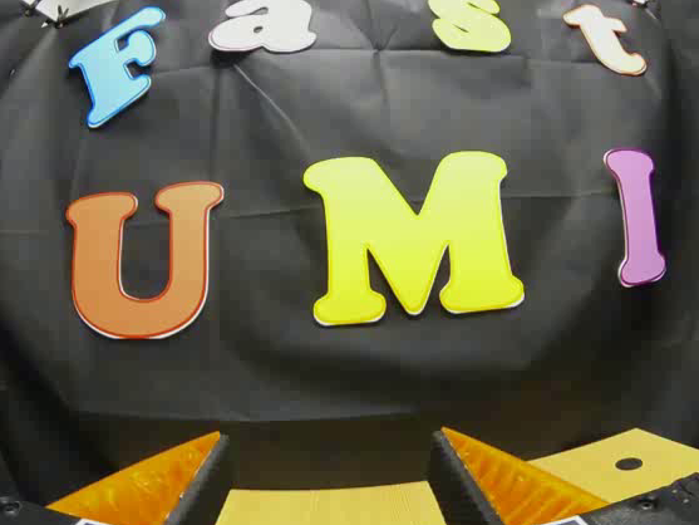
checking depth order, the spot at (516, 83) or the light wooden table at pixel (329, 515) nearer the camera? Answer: The light wooden table at pixel (329, 515).
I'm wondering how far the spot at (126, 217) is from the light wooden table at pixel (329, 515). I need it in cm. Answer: 71.4 centimetres.
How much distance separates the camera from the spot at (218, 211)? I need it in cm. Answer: 66.2 centimetres.
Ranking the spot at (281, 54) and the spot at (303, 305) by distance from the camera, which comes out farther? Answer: The spot at (281, 54).
